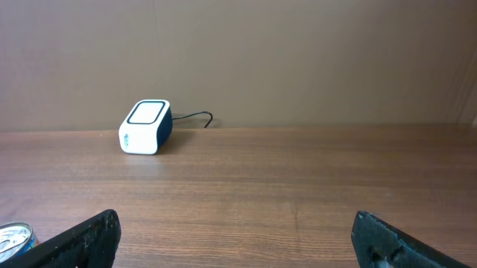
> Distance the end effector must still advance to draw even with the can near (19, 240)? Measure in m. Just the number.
0.136
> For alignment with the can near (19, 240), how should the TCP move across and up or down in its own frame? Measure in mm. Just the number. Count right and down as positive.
-263, 167
